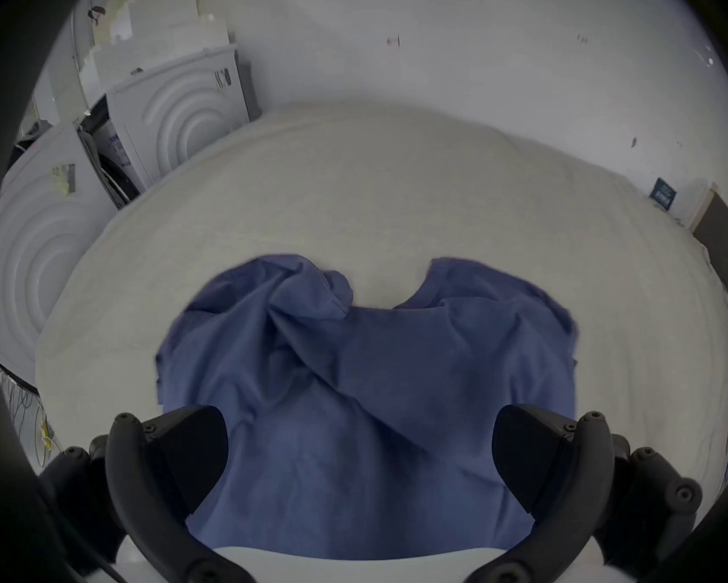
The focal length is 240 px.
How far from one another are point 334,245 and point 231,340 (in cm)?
14.9

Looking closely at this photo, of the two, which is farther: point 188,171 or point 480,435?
point 188,171

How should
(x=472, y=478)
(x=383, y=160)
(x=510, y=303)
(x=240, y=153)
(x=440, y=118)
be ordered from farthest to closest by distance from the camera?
(x=440, y=118) > (x=240, y=153) > (x=383, y=160) > (x=510, y=303) > (x=472, y=478)

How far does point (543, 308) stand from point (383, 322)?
0.147 metres

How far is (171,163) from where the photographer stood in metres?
0.531

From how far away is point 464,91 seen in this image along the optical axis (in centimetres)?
59.6

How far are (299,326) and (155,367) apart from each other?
168 millimetres

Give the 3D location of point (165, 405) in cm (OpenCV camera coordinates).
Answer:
(-15.1, 8.8, 13.0)

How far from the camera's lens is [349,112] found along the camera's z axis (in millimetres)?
599

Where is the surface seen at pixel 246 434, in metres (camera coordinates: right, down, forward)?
(-0.090, 0.111, 0.153)

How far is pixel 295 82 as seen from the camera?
0.722 meters

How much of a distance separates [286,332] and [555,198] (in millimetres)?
486

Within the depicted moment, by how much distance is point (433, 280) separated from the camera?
0.222 m

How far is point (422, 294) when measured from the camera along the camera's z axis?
21.7 centimetres

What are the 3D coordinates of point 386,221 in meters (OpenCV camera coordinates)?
(0.028, -0.085, 0.286)

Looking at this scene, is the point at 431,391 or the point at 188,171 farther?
the point at 188,171

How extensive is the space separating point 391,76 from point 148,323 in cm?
96.9

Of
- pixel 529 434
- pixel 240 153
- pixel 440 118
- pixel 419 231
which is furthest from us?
pixel 440 118

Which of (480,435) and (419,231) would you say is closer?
(480,435)

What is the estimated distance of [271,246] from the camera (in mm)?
267

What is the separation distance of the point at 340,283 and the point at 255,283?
0.255 feet

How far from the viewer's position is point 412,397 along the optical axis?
15.0 cm

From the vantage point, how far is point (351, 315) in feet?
0.651
